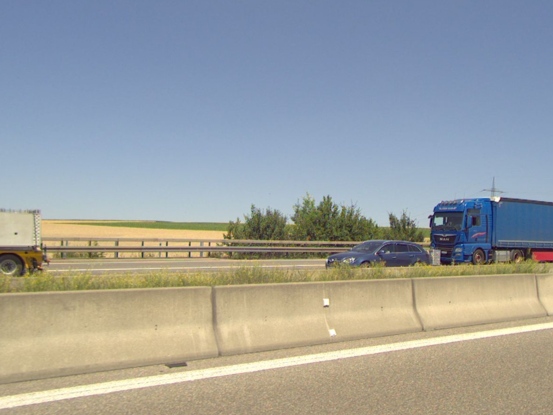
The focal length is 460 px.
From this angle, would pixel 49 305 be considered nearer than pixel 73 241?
Yes

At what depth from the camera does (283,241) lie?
107ft

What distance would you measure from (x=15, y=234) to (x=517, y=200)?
88.7 ft

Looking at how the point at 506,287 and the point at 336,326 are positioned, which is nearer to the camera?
the point at 336,326

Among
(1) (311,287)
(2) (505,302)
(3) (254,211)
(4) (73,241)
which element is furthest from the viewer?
(3) (254,211)

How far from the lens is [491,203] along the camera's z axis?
27645 mm

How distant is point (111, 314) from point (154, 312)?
0.47m

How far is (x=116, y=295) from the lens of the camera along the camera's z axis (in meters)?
5.17

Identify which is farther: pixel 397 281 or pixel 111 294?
pixel 397 281

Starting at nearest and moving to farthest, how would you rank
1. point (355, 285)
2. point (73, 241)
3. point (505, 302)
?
point (355, 285)
point (505, 302)
point (73, 241)

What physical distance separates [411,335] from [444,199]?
2218cm

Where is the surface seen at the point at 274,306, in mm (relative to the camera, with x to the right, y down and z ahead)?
(-32, 1281, 6192)

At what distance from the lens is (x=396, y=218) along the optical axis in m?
39.4

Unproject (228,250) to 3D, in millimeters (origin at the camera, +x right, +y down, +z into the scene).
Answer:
(-3348, 2896, 32710)

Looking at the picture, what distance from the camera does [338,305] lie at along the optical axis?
6748mm

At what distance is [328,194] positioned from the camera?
3717 cm

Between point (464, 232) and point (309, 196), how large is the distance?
13.1 meters

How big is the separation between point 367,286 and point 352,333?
78 centimetres

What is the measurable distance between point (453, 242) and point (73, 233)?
20.6 m

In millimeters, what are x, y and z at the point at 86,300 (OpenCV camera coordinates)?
(-2081, 979, 5050)

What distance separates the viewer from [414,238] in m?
35.9

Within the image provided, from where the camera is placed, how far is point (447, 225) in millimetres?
27027

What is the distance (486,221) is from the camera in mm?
27118
